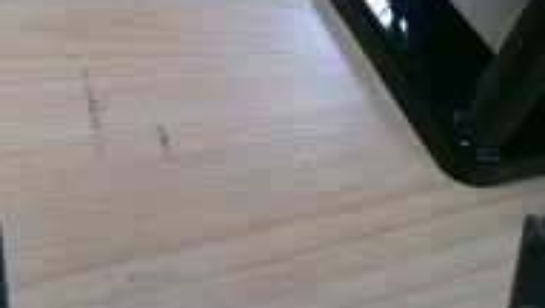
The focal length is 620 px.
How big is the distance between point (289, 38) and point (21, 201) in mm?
125

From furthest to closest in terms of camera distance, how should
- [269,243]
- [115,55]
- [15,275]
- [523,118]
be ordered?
[115,55], [523,118], [269,243], [15,275]

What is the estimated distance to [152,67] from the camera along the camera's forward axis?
0.229 metres

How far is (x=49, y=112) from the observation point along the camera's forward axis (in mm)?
206

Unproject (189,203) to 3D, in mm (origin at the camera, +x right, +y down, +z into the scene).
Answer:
(-26, 15, 190)

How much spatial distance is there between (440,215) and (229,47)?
3.98 inches

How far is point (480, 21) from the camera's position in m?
0.278

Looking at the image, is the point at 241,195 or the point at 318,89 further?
the point at 318,89

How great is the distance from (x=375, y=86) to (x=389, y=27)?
0.93 inches

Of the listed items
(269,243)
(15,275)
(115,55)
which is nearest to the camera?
(15,275)

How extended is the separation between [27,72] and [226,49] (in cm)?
7.5

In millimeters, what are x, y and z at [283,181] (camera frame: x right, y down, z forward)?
(3, 9, 203)

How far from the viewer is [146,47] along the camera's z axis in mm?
237

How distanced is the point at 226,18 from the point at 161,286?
0.416 feet

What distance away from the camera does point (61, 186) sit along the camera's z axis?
7.32 inches

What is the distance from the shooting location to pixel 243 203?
0.193m

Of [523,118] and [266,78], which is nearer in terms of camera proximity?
[523,118]

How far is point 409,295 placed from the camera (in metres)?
0.181

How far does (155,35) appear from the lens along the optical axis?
0.242m

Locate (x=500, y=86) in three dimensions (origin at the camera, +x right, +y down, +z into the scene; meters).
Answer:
(0.067, -0.019, 0.198)

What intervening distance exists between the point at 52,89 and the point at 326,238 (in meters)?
0.108

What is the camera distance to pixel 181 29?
24.7 centimetres

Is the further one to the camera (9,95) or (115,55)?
(115,55)
